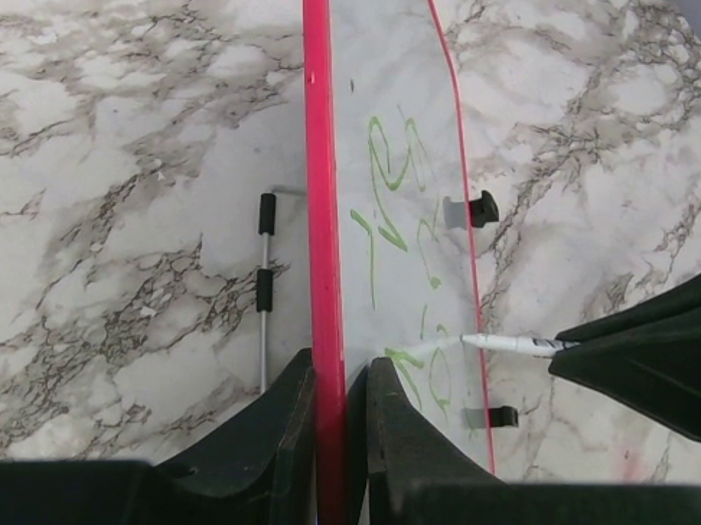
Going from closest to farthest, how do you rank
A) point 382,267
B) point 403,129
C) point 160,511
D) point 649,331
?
1. point 160,511
2. point 382,267
3. point 403,129
4. point 649,331

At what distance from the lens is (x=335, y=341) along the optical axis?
0.404 feet

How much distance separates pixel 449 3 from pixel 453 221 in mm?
250

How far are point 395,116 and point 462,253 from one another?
0.16 meters

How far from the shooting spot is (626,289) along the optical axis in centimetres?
47.8

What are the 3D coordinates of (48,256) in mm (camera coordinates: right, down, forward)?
(-169, -3, 319)

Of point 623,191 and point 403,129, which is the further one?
point 623,191

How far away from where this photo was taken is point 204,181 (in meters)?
0.37

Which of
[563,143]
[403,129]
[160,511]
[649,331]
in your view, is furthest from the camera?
[563,143]

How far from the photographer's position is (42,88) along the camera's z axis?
34.6 centimetres

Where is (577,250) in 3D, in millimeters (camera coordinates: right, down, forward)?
(191, -10, 469)

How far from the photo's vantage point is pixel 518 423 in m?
0.38

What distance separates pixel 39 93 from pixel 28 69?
16 millimetres

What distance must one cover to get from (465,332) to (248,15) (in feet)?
0.90

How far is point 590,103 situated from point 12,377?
0.51 m

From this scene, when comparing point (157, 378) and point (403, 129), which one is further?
point (157, 378)

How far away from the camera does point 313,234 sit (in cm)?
13.2

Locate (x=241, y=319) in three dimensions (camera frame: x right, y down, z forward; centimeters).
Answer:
(-6.7, 3.5, 34.8)

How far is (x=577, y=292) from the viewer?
45.6 centimetres

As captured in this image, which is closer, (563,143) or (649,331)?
(649,331)

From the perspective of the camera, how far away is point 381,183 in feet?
0.61

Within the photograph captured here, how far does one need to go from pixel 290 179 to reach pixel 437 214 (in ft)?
0.45

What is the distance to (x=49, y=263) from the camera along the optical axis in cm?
31.8
